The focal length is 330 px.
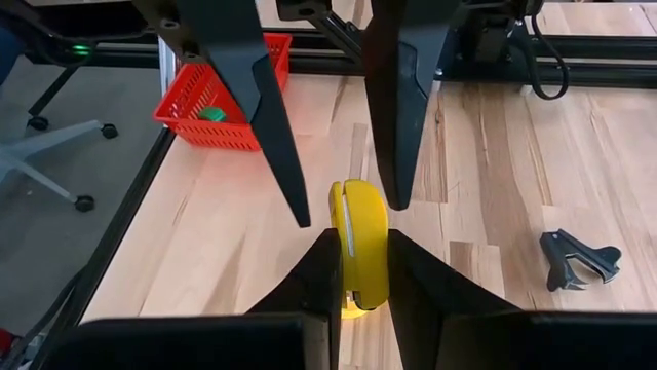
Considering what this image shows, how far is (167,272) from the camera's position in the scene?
0.309 m

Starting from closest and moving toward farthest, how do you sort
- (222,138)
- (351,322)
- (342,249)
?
(342,249) < (351,322) < (222,138)

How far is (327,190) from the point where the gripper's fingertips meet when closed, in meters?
0.240

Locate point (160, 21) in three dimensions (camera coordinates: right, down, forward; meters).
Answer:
(-0.049, -0.046, 0.093)

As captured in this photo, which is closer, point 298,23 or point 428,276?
point 428,276

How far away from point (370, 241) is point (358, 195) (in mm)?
15

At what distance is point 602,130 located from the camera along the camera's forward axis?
36.6cm

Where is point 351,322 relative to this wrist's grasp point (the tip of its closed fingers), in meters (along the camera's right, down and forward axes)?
(0.004, 0.095, 0.166)

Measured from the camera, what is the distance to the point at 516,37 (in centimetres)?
40.5

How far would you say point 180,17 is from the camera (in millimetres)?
87

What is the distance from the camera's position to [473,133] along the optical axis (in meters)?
0.376

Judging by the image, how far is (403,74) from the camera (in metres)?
0.104

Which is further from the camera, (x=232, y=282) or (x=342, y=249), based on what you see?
(x=232, y=282)

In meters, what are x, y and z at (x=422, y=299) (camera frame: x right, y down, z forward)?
(0.018, 0.023, 0.067)

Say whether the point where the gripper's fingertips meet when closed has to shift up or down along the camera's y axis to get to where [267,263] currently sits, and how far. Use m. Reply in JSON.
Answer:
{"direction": "down", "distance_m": 0.054}

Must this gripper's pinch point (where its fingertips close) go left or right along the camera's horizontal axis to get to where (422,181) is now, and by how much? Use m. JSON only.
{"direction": "right", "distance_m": 0.081}

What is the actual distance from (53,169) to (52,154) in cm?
9.6

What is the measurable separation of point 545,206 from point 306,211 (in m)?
0.303

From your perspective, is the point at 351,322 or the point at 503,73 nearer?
the point at 351,322

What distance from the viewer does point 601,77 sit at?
397mm

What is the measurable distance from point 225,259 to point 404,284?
26.7 centimetres

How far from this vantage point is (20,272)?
1.231m

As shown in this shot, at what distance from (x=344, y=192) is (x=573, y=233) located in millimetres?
295

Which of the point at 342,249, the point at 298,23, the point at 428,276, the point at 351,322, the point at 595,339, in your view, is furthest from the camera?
the point at 298,23

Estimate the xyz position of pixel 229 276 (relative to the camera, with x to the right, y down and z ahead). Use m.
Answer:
(-0.096, 0.084, 0.303)

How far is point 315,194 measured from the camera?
0.346 m

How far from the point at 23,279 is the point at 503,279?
1.623m
